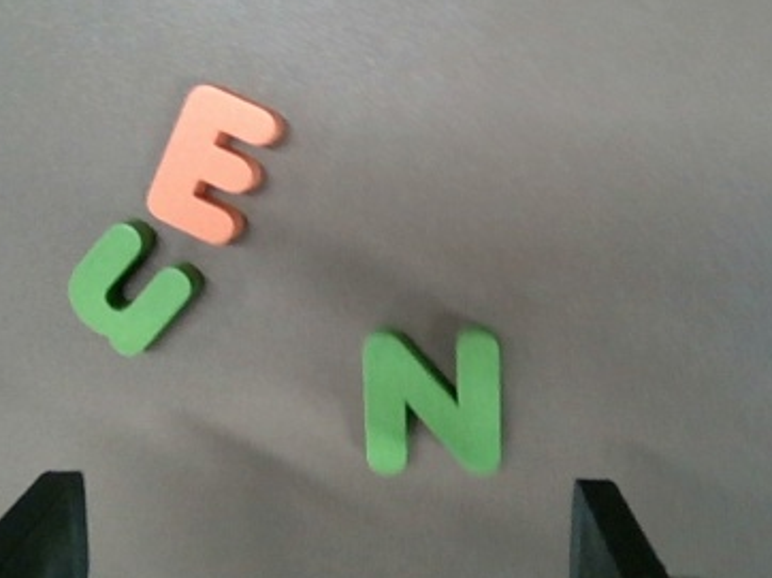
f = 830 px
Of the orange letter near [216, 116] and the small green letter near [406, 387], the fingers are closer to the small green letter.
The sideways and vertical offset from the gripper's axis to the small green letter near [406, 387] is 0.016 m right and 0.022 m up.
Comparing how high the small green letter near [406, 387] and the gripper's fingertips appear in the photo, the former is higher.
